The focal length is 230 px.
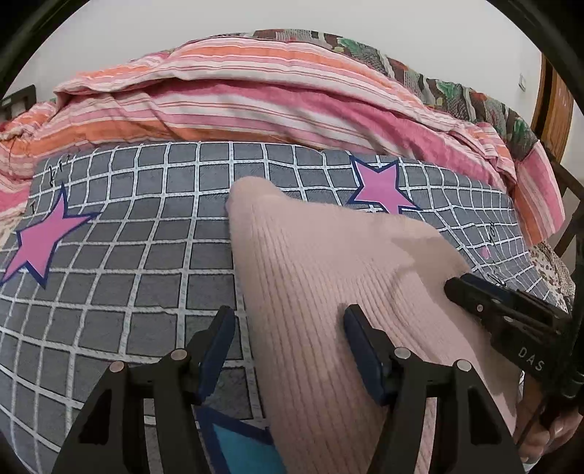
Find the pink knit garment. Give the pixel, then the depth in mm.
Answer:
(329,292), 124 mm

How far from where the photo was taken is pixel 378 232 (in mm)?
186

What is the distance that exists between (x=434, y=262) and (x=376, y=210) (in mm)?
117

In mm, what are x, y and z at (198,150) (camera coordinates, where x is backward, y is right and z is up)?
(-241, -112, 127)

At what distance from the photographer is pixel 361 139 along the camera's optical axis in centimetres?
29.5

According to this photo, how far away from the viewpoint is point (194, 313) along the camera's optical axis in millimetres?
139

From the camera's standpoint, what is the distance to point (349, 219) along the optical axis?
196 mm

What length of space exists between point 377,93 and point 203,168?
0.910 feet

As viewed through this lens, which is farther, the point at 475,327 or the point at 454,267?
the point at 454,267

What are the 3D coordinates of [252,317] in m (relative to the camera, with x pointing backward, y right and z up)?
(-0.129, -0.022, -0.038)

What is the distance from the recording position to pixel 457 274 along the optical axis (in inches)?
6.13

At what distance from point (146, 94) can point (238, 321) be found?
336 mm

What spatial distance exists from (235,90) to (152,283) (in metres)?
0.262

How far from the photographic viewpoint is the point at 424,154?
0.993ft

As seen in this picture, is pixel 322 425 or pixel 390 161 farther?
pixel 390 161

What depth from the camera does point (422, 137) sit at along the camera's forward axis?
0.294 meters

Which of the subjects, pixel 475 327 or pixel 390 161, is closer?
pixel 475 327

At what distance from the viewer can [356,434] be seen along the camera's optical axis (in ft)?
0.232
